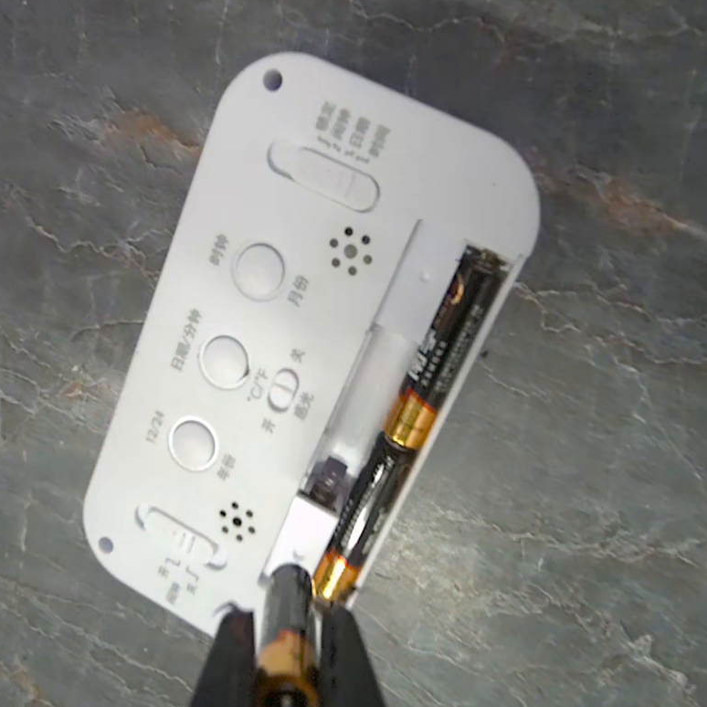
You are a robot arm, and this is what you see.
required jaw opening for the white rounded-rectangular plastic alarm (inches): 3
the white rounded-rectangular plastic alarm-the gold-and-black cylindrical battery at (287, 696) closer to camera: gold-and-black cylindrical battery
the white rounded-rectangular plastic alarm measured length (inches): 5
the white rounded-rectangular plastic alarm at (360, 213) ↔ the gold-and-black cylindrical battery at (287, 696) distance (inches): 3
